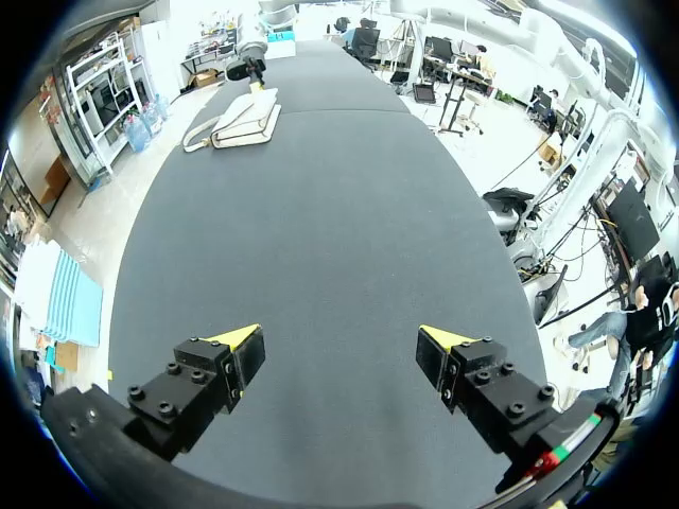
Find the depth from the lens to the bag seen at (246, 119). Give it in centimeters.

Around 39.9cm.

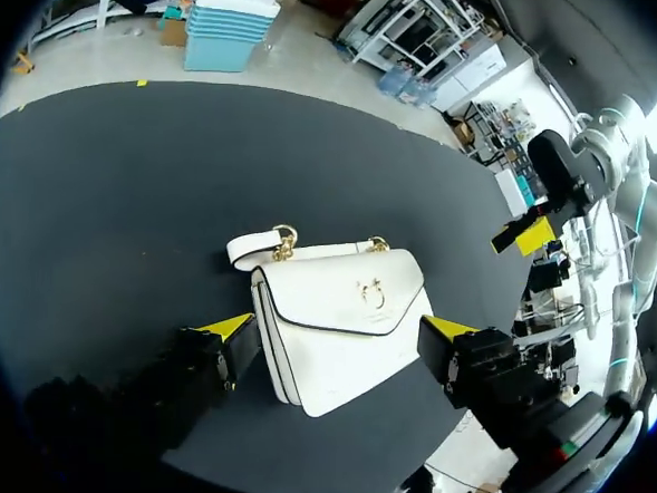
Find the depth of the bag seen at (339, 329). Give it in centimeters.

Around 19.5cm.

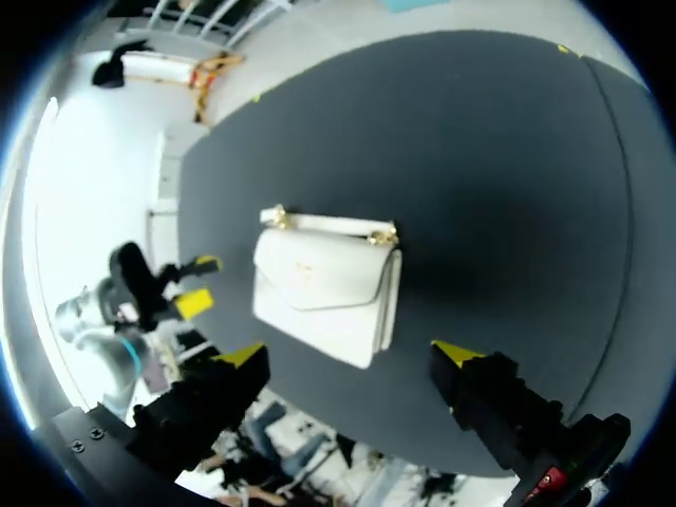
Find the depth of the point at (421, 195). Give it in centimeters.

Around 23.1cm.

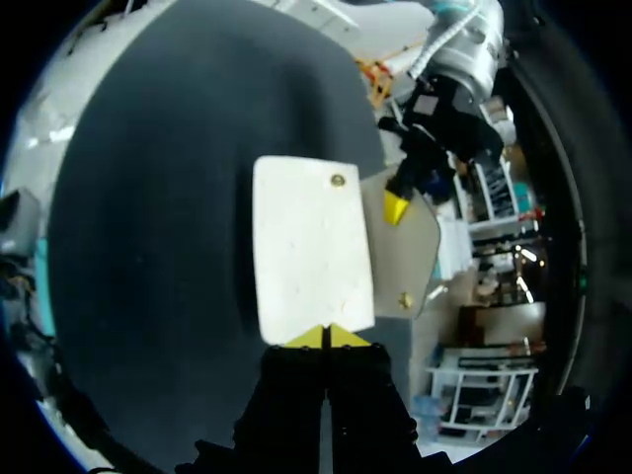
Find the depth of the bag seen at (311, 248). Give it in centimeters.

Around 21.1cm.

